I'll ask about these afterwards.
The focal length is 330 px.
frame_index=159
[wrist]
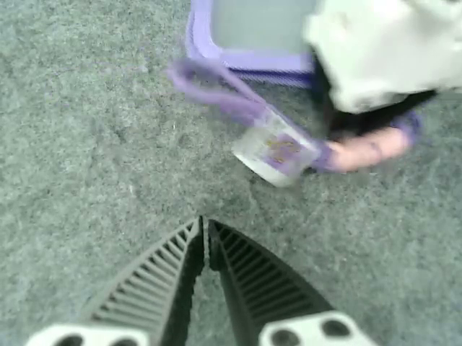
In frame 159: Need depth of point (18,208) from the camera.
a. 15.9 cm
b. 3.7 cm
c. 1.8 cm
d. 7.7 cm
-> a.
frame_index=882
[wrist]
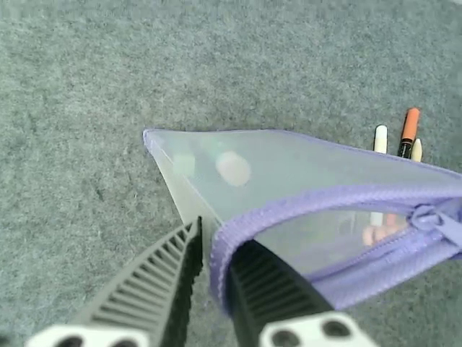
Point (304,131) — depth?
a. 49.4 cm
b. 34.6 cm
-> b.
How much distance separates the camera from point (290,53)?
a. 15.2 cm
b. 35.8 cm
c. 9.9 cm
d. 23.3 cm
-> b.
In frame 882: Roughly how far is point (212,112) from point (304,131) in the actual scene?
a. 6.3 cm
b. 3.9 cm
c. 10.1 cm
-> c.
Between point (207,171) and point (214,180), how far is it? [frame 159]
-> 0.6 cm.
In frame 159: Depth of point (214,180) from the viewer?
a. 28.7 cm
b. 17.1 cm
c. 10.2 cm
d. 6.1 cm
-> b.
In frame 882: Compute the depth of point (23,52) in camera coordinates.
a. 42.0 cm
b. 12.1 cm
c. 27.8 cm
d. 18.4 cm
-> c.
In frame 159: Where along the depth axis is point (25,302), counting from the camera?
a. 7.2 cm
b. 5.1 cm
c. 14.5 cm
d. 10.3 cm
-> c.
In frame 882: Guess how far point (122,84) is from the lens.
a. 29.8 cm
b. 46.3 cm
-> a.
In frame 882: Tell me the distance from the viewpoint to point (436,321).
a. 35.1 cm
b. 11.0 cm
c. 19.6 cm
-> a.
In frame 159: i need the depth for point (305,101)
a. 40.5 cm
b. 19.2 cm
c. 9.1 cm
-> b.
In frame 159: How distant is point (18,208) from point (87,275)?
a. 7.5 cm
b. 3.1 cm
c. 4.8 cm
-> c.
